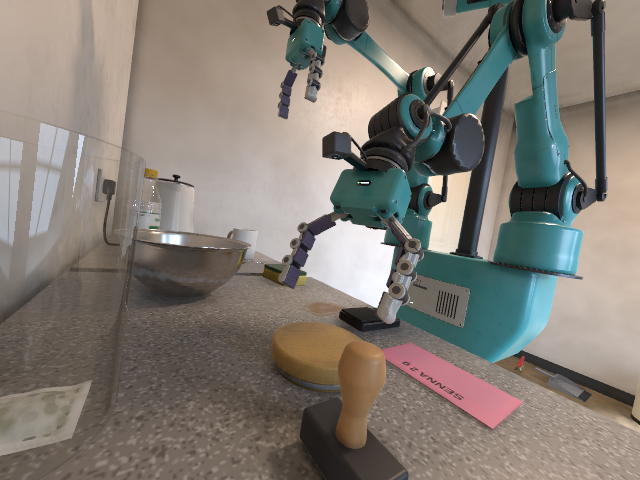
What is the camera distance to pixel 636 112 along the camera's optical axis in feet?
6.76

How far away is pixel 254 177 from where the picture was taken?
1.29 m

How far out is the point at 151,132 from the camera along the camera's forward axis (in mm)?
1032

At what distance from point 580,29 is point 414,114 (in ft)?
7.75

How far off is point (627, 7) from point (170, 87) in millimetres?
2516

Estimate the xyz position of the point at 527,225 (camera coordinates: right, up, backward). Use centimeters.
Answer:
(44.9, 3.1, -54.5)

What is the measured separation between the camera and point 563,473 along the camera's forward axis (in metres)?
0.17

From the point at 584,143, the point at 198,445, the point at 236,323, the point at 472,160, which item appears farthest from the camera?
the point at 584,143

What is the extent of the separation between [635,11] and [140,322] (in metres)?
2.74

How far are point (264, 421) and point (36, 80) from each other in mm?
431

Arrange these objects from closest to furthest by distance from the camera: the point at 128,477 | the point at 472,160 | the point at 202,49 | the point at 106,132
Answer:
1. the point at 128,477
2. the point at 472,160
3. the point at 106,132
4. the point at 202,49

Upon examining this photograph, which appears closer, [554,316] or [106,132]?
[106,132]

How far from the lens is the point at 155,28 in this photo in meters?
1.00

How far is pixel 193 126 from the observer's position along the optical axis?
1110mm

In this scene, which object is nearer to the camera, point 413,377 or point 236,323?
point 413,377

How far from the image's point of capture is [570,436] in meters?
0.21

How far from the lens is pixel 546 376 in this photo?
7.263ft

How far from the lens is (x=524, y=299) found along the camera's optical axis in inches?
22.18

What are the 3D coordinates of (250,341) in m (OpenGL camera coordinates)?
(-0.079, -0.115, -0.286)

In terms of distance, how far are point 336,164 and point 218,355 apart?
1.44 m

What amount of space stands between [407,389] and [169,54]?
139.0 cm

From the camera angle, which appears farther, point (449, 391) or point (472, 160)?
point (472, 160)

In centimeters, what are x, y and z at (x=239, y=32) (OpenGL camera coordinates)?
(-37.2, 95.9, -116.4)
